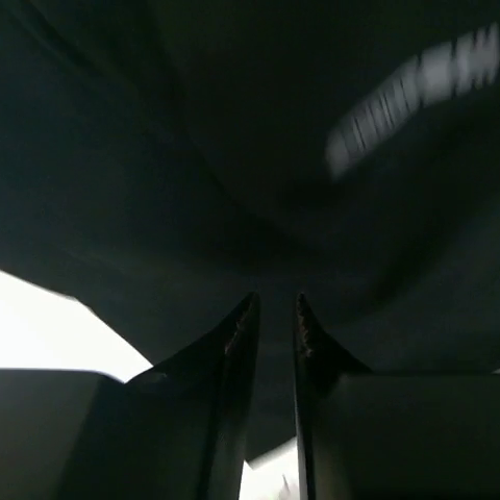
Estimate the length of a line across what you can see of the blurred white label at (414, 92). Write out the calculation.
Real span ≈ 6.4 cm
Endpoints: (325, 148), (499, 41)
Span in pixels = sqrt((499 - 325)^2 + (148 - 41)^2) = 204 px
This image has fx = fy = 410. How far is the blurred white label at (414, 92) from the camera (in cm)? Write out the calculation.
Distance = focal length * real span / span in pixels = 410 * 6.4 / 204 = 12.9 cm
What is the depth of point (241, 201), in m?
0.154
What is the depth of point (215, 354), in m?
0.090
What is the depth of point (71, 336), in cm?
18.3
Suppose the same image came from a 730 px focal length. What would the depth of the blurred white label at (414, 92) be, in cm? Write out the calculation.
Distance = focal length * real span / span in pixels = 730 * 6.4 / 204 = 22.9 cm
